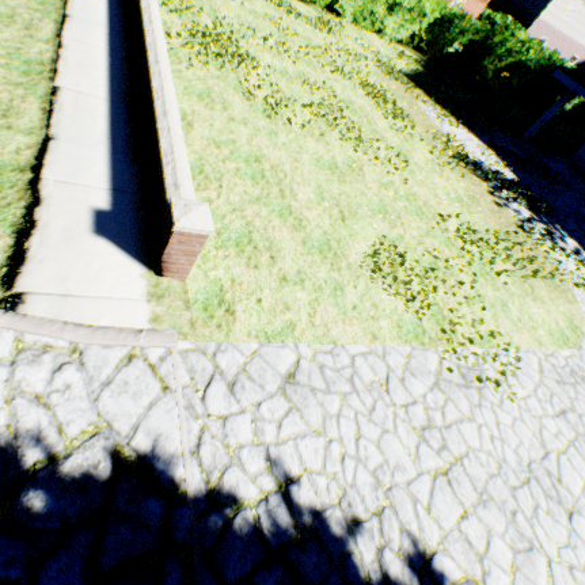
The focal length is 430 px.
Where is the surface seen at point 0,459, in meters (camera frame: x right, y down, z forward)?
(-2.22, 1.25, 3.29)

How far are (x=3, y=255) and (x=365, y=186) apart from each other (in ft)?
22.9

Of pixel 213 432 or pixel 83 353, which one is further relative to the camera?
pixel 213 432

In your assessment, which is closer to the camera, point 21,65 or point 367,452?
point 367,452

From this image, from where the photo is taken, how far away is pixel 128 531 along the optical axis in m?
3.51

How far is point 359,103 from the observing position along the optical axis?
40.5 ft

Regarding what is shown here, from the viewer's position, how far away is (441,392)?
6333mm

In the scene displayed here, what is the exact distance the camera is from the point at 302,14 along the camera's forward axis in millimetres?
15728

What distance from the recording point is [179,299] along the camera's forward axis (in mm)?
4999

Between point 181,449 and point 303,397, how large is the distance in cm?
156

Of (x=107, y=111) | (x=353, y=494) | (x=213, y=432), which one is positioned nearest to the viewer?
(x=213, y=432)

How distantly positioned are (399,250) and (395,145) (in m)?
4.65

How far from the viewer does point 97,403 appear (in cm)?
389

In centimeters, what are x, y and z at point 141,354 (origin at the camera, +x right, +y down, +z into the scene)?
(-154, 62, 440)

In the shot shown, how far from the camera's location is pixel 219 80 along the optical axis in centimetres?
906

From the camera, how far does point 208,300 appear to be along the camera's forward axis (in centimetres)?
527

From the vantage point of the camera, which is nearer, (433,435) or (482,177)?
(433,435)

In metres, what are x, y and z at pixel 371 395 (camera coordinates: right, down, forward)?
(0.95, 1.25, 5.65)

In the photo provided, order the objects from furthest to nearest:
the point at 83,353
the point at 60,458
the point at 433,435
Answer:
the point at 433,435, the point at 83,353, the point at 60,458

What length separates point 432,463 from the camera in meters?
5.48

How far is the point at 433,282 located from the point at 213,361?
4783mm

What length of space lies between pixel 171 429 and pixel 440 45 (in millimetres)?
23533

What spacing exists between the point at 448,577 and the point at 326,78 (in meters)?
12.0
